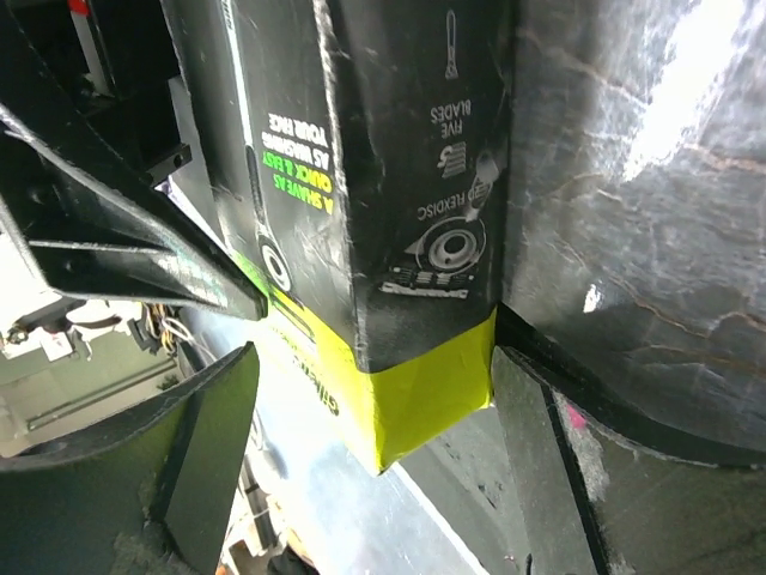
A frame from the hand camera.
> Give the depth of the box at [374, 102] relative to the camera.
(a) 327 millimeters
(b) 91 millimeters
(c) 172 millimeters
(b) 91 millimeters
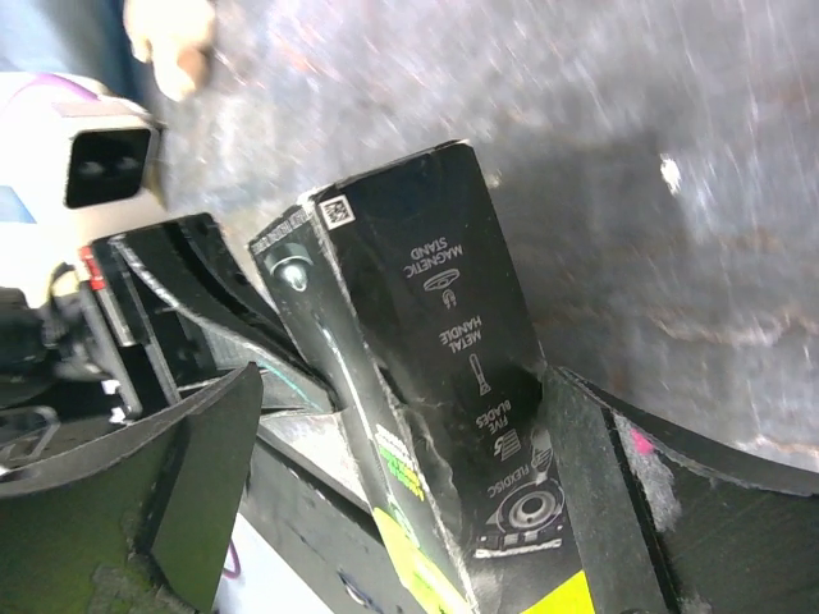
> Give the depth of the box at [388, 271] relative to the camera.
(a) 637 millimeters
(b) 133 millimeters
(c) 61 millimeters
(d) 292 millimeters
(b) 133 millimeters
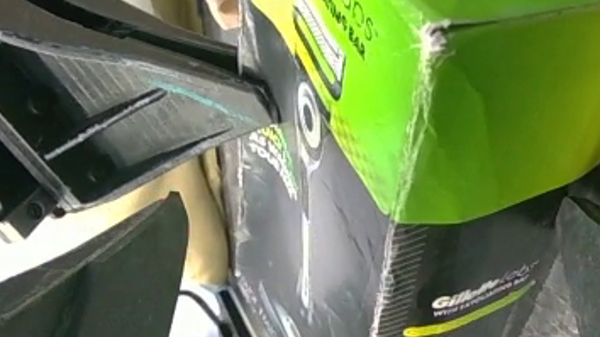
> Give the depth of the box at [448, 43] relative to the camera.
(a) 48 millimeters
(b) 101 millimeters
(b) 101 millimeters
